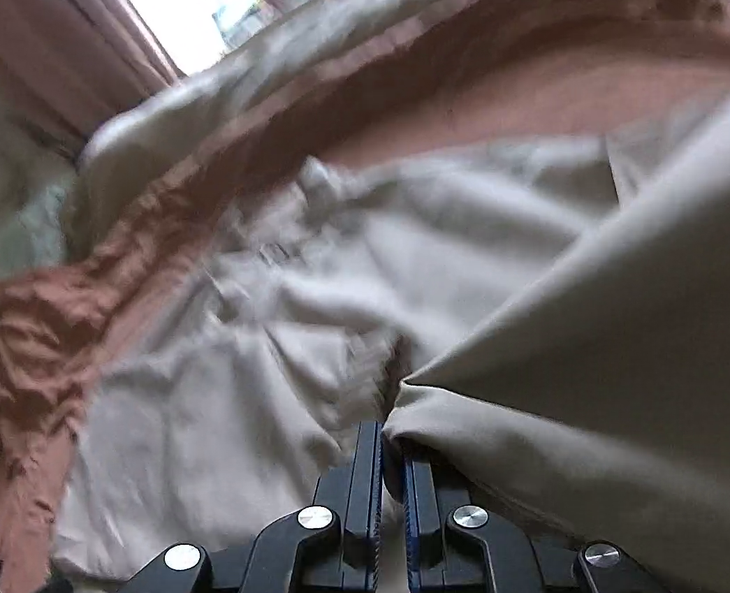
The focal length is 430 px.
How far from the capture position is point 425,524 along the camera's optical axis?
0.256 ft

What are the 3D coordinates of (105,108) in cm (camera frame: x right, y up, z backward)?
(-92.6, 67.9, -126.0)

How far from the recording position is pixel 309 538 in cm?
7.2

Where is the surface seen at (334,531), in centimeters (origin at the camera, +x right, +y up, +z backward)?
(-0.6, -4.5, -7.6)

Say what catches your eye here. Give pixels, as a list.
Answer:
- curtain (45, 27)
- beige garment (639, 356)
- rust-brown sheet (45, 341)

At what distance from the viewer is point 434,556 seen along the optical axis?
0.072m

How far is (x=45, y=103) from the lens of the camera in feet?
3.893

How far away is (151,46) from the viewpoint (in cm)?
113.0

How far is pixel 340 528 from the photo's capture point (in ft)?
0.256

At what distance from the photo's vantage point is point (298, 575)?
64 millimetres

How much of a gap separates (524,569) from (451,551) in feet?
0.057

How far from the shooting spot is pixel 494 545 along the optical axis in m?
0.067
